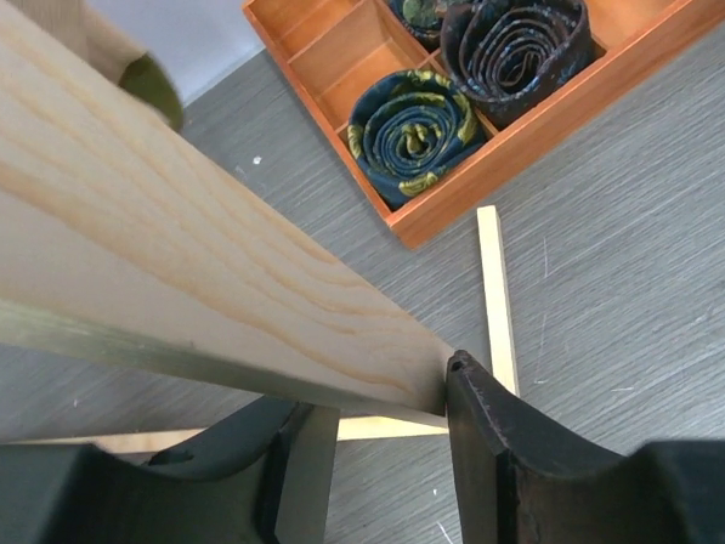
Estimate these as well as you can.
Only counting the approach direction, the wooden tray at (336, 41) is forward of the fingertip plane by 34.0 cm.
For the fingers to line up with the blue-and-yellow fabric at (415, 132), the hand should shift 1.4 cm right.
Relative to the end effector, the wooden tray falls on the left.
